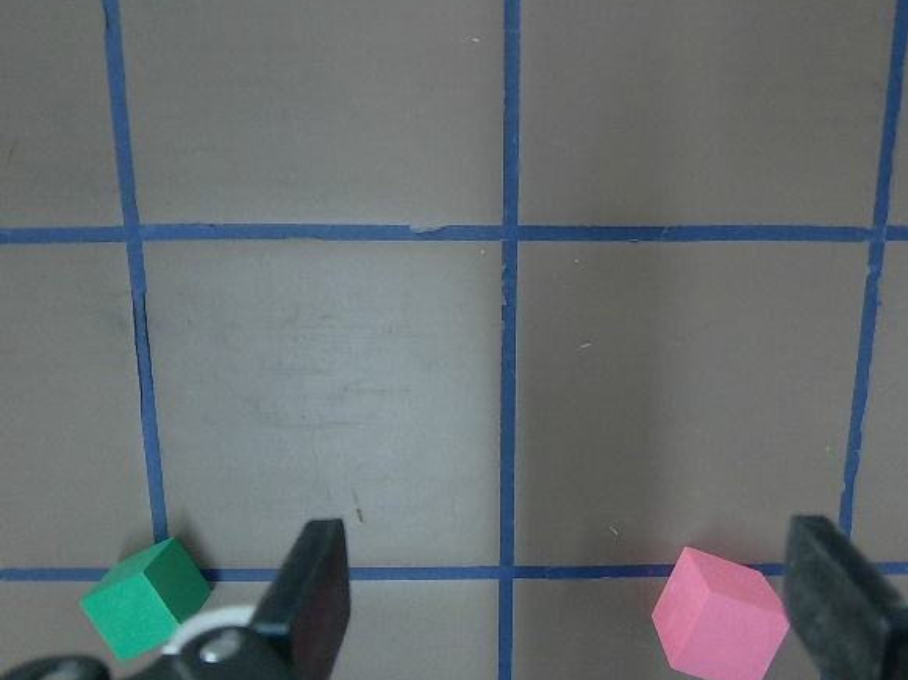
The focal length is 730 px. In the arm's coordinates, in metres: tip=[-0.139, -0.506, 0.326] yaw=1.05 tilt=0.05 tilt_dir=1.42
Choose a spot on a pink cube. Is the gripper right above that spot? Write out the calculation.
Pink cube: at (721, 622)
Going straight down, the gripper lands at: (519, 321)
Gap right in the image ≈ 0.120 m
Gap up in the image ≈ -0.185 m
Image right, in the arm's axes = (cos(yaw), sin(yaw)) = (cos(1.05), sin(1.05)) = (0.498, 0.867)
Image up, in the arm's axes = (-sin(yaw), cos(yaw)) = (-0.867, 0.498)
Move = gap right × image right + gap up × image up = 0.120 × (0.498, 0.867) + (-0.185) × (-0.867, 0.498) = (0.220, 0.012) m
New position = tip + move = (-0.139, -0.506) + (0.220, 0.012) = (0.081, -0.494) m
Distance to move = √(0.220² + 0.012²) = 0.220 m
Lined up (within 0.02 m)? 0.220 ≥ 0.02, so no
